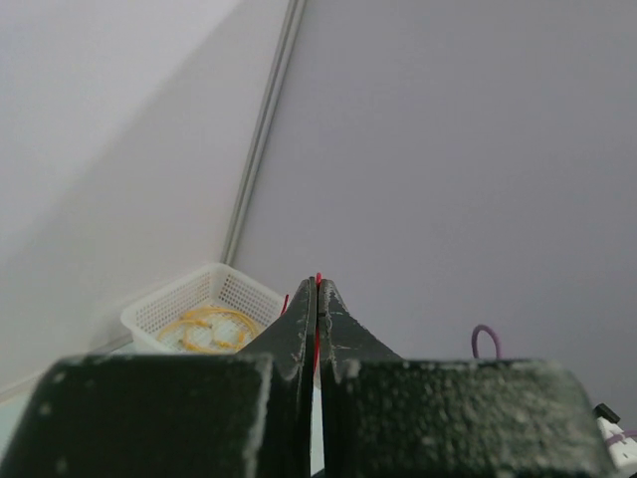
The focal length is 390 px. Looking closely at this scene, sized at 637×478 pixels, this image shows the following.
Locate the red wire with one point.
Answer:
[317, 349]

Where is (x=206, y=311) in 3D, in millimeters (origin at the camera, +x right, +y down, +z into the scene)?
(-305, 183, 1028)

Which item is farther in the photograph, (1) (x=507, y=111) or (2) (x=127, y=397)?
(1) (x=507, y=111)

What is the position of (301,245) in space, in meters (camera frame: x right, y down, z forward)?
(-0.052, 0.009, 0.973)

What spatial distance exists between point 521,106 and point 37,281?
882mm

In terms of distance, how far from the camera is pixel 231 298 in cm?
107.8

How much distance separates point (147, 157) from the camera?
2.333 feet

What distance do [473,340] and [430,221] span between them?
262 mm

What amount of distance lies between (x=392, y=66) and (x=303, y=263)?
49.4 centimetres

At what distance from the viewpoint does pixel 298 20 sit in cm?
84.0

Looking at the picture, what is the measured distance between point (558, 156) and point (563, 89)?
0.365 ft

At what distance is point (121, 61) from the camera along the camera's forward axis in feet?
1.913

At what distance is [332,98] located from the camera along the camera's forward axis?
848 mm

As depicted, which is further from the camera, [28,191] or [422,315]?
[422,315]

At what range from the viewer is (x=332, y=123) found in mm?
861

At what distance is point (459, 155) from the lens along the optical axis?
0.749m

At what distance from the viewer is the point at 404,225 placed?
83.1 centimetres

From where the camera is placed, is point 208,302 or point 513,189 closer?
point 513,189
